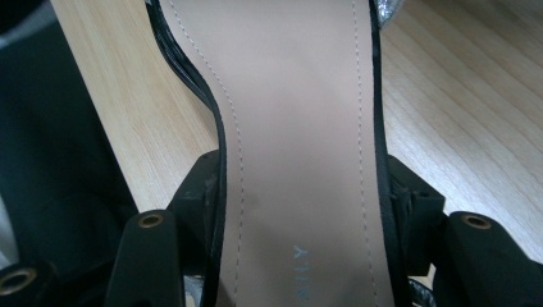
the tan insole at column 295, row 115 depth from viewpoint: 83 mm
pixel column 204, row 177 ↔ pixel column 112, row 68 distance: 195 mm
